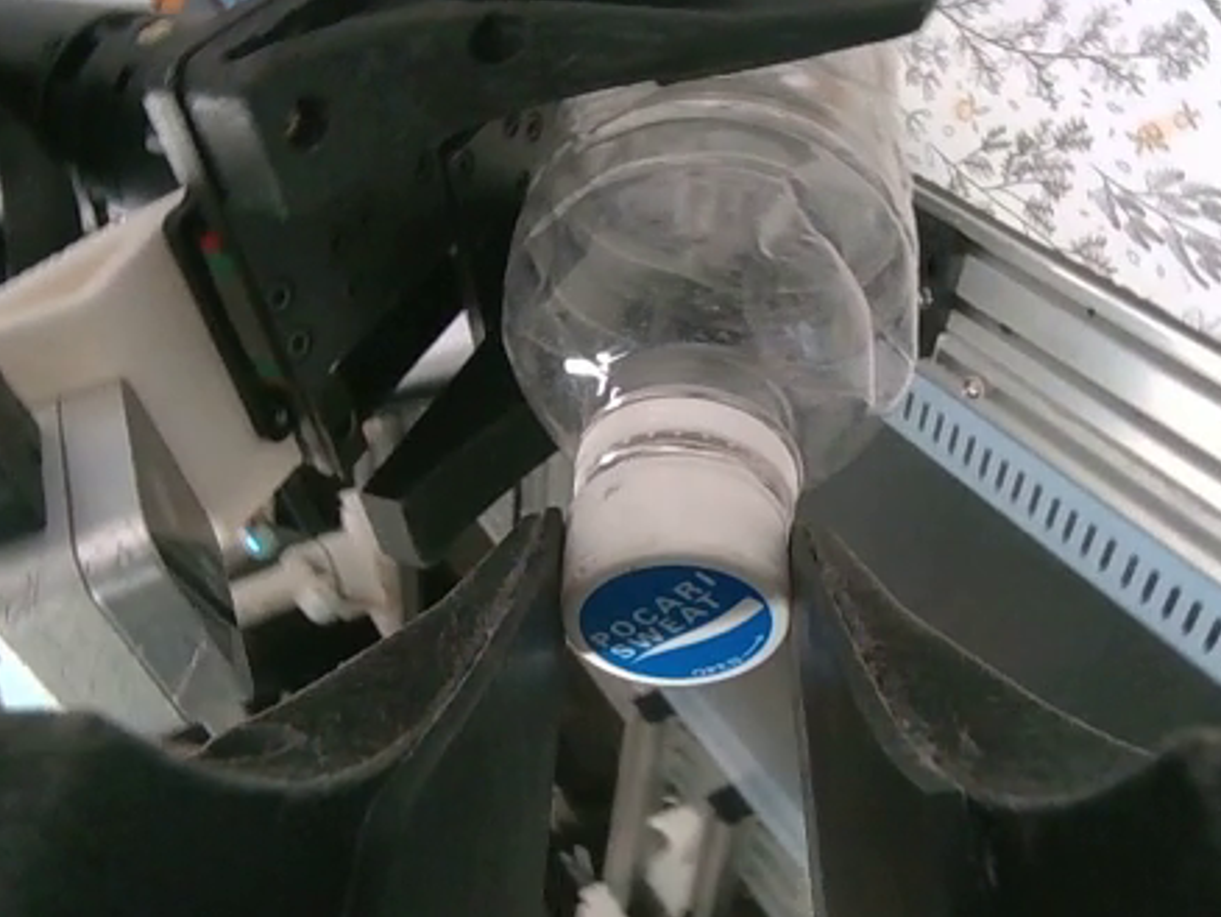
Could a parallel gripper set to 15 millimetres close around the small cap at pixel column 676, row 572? No
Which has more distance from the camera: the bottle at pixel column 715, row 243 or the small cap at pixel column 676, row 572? The bottle
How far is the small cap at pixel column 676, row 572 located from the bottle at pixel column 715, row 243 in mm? ~55 millimetres
